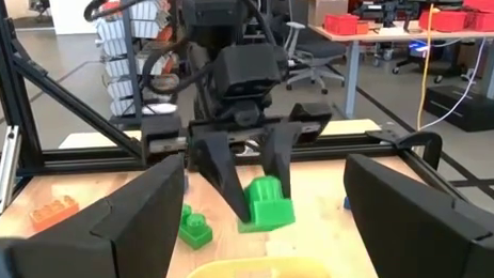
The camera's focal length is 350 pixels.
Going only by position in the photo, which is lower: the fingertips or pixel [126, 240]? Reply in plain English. In the photo, pixel [126, 240] appears lower than the fingertips.
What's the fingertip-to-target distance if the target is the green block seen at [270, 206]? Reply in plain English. 17.2 cm.
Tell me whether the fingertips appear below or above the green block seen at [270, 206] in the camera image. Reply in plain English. In the camera image, the fingertips are above the green block seen at [270, 206].
